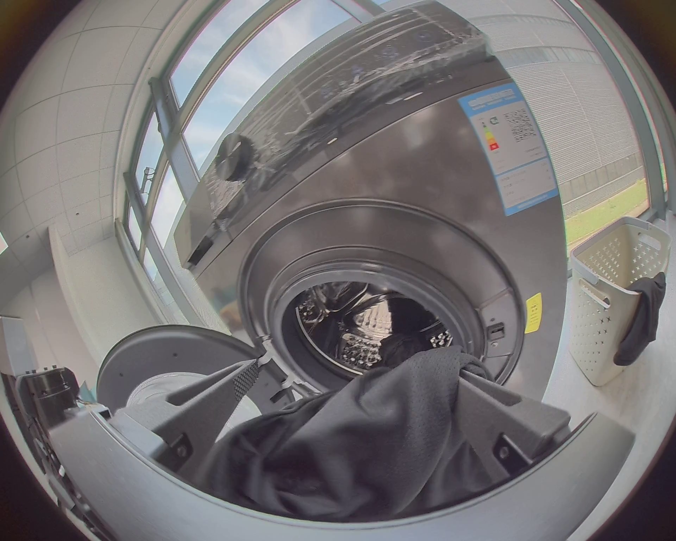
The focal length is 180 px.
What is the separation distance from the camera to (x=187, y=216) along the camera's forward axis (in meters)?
0.27

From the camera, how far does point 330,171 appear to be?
16.4 cm

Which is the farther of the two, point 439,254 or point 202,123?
point 202,123

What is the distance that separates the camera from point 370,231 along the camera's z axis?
0.18 metres

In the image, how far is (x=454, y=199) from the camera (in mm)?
138

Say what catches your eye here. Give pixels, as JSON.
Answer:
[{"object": "basket", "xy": [614, 296]}, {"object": "garment", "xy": [366, 436]}]

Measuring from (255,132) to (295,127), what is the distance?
6.1 cm

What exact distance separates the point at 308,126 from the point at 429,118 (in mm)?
108

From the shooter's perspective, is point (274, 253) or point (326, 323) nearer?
point (274, 253)

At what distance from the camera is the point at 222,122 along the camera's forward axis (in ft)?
3.01

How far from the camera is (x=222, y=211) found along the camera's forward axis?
22.0cm

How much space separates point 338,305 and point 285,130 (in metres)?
0.55

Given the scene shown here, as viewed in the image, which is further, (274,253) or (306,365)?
(306,365)

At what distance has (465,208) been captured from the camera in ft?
0.45

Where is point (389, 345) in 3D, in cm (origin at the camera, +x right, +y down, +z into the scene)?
(13.3, 19.8, 45.3)

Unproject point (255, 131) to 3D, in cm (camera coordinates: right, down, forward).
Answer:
(-9.6, -16.1, 16.8)

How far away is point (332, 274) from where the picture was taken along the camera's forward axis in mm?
216

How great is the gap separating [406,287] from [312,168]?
15.9cm
